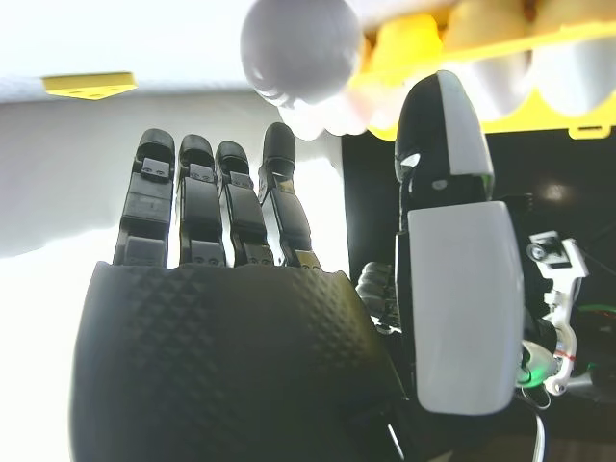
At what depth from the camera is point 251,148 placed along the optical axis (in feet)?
1.40

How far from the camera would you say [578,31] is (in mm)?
99

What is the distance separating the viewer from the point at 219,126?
393mm

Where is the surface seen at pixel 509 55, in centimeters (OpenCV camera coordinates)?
(8.6, -8.2, 12.5)

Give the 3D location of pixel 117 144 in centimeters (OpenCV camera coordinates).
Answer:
(-20.9, -11.3, 32.6)

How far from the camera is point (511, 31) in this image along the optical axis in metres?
0.11

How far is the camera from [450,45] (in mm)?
125

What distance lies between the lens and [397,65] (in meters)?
0.15

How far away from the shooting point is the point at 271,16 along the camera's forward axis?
103mm

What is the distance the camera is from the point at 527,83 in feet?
0.46

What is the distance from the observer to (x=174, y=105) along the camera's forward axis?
355 millimetres
